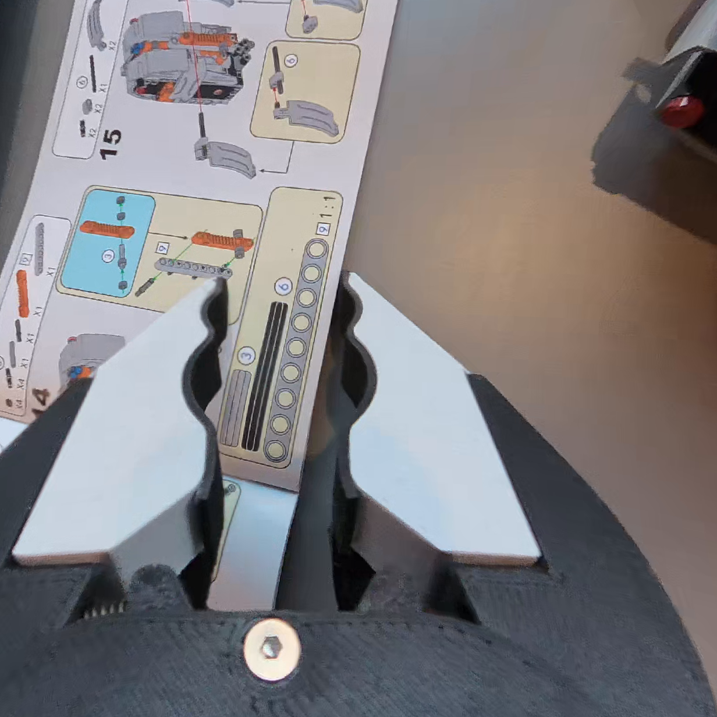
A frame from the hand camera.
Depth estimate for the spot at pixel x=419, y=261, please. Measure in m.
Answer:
Around 0.154 m
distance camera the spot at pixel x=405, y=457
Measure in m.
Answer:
Around 0.080 m
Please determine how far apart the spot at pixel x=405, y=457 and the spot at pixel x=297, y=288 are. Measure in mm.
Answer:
Around 83 mm
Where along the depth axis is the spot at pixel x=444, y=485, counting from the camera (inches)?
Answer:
Around 3.0 in
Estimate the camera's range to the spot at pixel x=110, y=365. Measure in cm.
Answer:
Around 9.0 cm
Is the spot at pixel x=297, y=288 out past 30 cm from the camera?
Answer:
Nope
